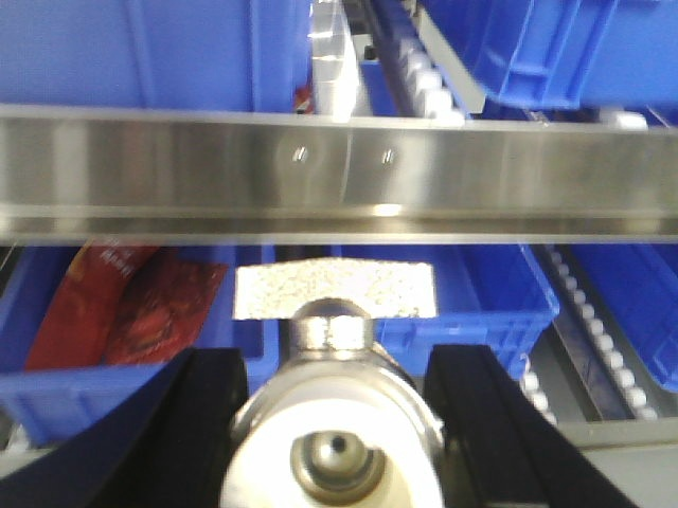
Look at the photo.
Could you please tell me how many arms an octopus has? An octopus has eight arms.
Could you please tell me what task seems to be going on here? It looks like a gripper is being positioned to handle items in bins beside a metal rail or conveyor.
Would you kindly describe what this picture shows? A gripper with a shiny metallic, rounded part at its center is seen in front of a wide metal rail, with blue bins around it and some red items in the bin on the left.
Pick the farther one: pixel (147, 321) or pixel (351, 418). Pixel (147, 321)
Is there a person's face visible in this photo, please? No, there isn't.
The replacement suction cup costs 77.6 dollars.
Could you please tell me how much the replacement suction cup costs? The replacement suction cup costs 77.6 dollars.
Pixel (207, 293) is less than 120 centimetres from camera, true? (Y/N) Y
